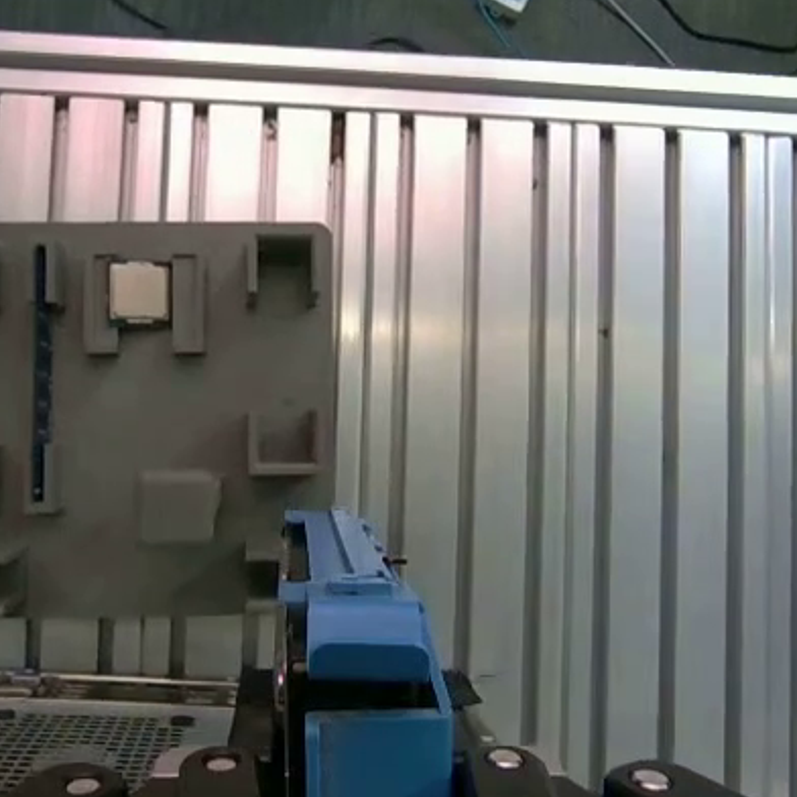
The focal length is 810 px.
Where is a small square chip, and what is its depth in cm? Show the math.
Pixel: (135, 293)
Opposite edges: (139, 261), (139, 324)
Apparent span = 324 - 261 = 63 px
Actual span ≈ 3.5 cm
Distance = focal length · actual span / apparent span = 810 · 3.5 / 63 = 45.0 cm
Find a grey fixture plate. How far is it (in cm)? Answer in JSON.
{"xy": [139, 427], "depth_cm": 44.3}
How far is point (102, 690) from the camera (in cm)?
41.6
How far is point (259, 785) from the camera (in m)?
0.110
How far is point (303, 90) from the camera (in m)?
0.468
